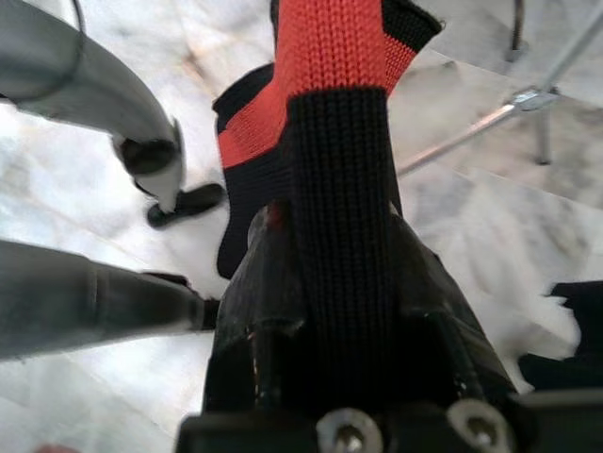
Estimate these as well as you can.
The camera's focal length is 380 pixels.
Let me know the depth of the spot at (x=196, y=219). Answer in meters.
=> approx. 0.897 meters
Give the depth of the spot at (x=56, y=172) relative to the camera. Answer in meters.
=> approx. 0.925 meters
Which of these two is further from the camera: the spot at (x=590, y=218), the spot at (x=95, y=280)?
=> the spot at (x=590, y=218)
How far away does the spot at (x=60, y=189) sit from the point where this was shot? Answer in meters.
=> approx. 0.911 meters
Estimate the camera's range to the spot at (x=61, y=256). Answer in meters.
=> approx. 0.352 meters
